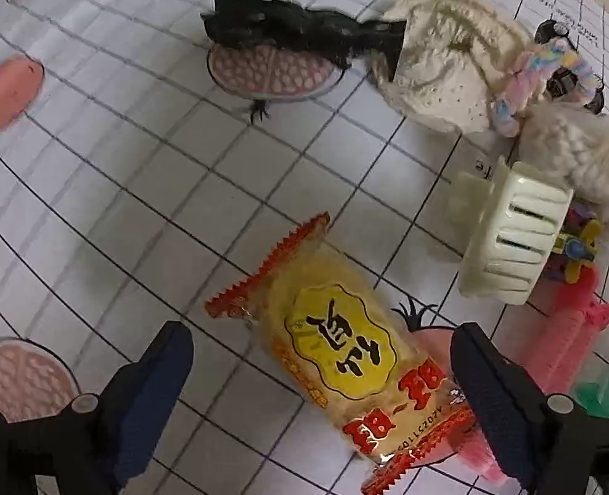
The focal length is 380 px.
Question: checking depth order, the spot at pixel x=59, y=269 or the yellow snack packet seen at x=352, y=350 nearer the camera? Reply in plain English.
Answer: Should be the yellow snack packet seen at x=352, y=350.

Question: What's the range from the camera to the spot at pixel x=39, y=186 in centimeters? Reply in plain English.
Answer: Around 15 centimetres.

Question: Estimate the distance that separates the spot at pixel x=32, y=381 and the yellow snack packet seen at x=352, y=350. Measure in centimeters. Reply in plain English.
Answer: Straight line: 14 centimetres.

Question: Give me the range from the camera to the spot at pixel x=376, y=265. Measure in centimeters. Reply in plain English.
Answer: Somewhere near 15 centimetres.

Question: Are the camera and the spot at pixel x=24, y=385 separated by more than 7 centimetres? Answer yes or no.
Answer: Yes

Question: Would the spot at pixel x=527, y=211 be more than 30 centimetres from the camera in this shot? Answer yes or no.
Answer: No

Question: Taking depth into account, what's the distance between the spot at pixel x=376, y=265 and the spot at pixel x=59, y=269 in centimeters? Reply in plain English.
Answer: About 14 centimetres, straight-line.

